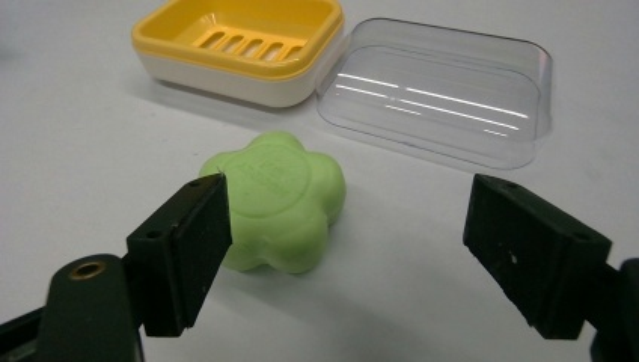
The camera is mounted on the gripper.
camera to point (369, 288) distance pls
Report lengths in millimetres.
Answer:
139 mm.
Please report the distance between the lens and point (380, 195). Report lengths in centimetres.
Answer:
16.8 cm.
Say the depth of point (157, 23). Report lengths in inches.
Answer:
9.0 in.
